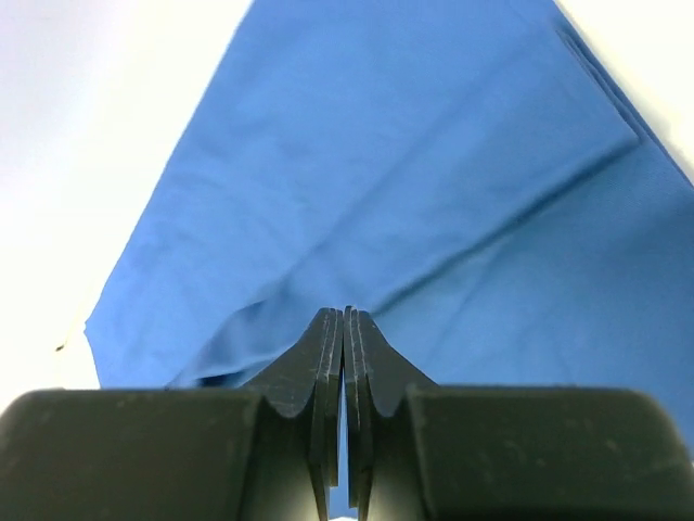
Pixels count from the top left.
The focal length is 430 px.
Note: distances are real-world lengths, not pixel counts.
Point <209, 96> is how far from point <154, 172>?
About 14.5 cm.
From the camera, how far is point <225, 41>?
About 34.0 cm.
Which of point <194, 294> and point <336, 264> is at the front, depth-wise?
Point <336, 264>.
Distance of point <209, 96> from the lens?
About 35.5 cm.
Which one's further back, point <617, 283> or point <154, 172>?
Point <154, 172>.
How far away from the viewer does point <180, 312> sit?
About 44.4 cm.
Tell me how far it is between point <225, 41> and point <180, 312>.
About 26.3 cm.
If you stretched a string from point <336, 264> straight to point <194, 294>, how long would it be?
About 20.1 cm.
